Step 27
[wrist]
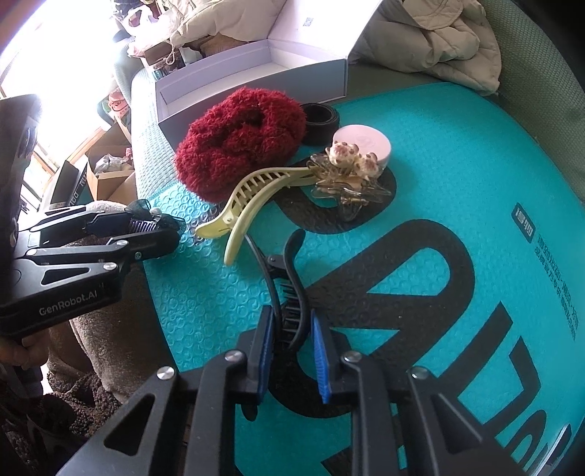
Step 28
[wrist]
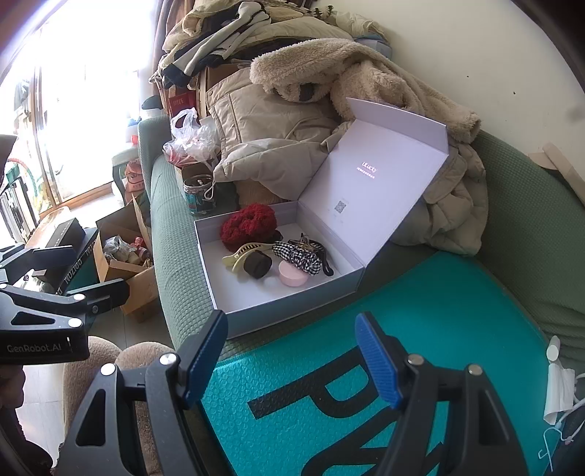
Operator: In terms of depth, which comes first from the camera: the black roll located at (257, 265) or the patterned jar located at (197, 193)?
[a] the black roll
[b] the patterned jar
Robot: [a] the black roll
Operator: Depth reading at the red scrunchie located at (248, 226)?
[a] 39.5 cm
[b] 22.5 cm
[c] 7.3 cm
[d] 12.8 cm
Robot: [a] 39.5 cm
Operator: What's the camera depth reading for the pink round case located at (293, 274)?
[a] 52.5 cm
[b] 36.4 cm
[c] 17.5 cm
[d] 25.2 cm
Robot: [b] 36.4 cm
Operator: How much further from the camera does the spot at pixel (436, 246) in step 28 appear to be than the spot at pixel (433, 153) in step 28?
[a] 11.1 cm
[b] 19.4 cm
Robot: [b] 19.4 cm
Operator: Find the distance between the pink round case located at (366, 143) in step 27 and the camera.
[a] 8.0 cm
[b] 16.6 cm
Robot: [b] 16.6 cm
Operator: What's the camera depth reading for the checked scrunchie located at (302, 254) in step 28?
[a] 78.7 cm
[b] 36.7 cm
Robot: [b] 36.7 cm
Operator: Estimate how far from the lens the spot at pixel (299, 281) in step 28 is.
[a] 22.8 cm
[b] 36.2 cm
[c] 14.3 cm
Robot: [b] 36.2 cm
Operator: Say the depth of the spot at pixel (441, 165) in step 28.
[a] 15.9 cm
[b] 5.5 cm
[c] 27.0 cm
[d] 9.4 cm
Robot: [c] 27.0 cm
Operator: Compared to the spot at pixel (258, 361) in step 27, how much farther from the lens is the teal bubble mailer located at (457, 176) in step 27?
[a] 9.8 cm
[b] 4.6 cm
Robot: [a] 9.8 cm
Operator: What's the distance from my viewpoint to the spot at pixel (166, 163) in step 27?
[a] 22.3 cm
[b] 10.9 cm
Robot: [a] 22.3 cm
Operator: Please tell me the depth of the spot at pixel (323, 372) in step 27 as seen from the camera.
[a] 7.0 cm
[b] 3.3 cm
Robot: [a] 7.0 cm
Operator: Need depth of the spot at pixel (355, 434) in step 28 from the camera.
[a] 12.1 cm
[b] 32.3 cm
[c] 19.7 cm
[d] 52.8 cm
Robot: [c] 19.7 cm
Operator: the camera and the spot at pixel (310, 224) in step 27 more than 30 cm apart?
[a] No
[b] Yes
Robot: [a] No
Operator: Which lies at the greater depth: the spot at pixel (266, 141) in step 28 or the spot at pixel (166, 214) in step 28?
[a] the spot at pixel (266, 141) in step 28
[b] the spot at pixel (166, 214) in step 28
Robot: [b] the spot at pixel (166, 214) in step 28
